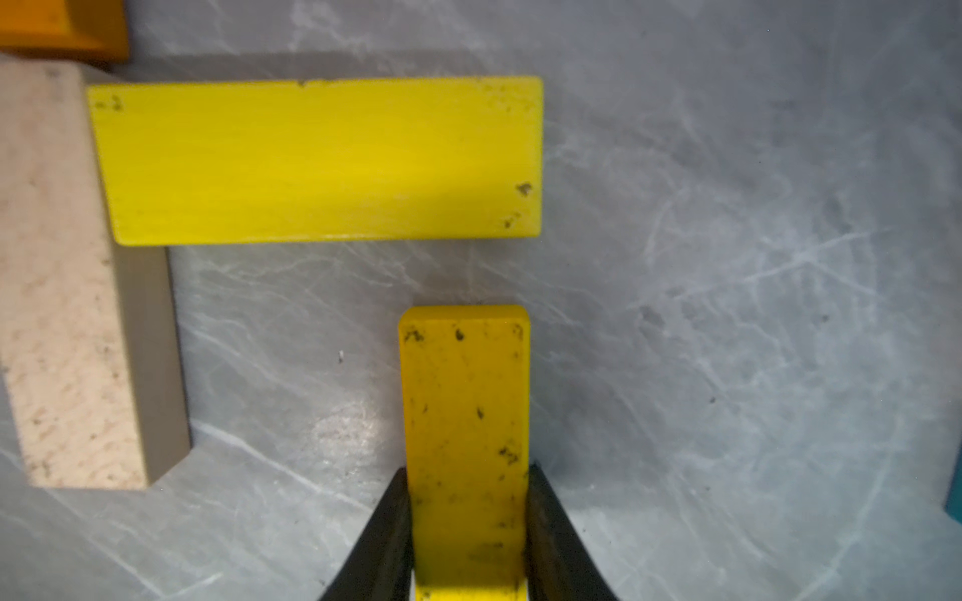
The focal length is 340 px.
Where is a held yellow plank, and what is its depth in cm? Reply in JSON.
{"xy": [465, 406], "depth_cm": 7.9}
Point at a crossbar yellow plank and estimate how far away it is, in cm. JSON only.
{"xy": [317, 161], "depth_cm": 7.1}
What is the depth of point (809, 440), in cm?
9.9
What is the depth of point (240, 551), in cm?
10.5
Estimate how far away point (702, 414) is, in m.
0.10
